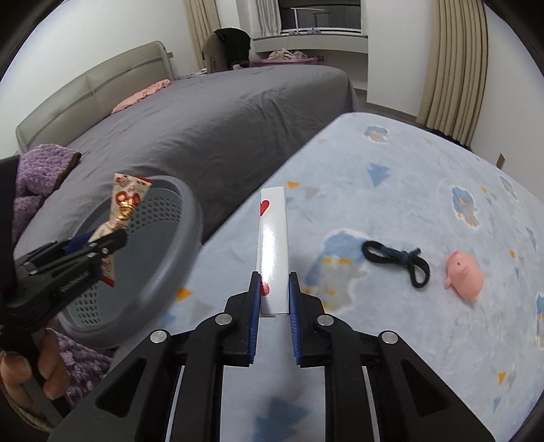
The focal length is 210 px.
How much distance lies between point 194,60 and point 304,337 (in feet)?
10.587

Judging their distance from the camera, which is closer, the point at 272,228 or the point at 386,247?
the point at 272,228

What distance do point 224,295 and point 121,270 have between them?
0.306 metres

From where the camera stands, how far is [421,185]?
23.5cm

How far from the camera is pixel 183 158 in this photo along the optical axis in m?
0.423

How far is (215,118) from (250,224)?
387 millimetres

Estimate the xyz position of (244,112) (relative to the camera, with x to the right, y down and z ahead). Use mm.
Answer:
(-79, -331, 506)

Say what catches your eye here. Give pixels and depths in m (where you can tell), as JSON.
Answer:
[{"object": "black hair tie", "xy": [401, 260]}, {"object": "pink pig toy", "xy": [464, 275]}, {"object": "blue patterned cloth", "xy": [408, 170], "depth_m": 0.256}]

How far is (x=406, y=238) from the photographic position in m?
0.187

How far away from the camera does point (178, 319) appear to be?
160 mm

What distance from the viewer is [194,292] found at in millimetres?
176

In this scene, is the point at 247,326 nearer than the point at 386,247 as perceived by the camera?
Yes

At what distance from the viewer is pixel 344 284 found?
0.167m

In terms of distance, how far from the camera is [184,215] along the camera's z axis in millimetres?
211

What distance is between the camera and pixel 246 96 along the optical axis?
0.522 meters

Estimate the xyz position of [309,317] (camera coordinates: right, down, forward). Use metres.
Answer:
(0.015, 0.036, 0.082)

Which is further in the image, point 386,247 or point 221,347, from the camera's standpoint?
point 386,247
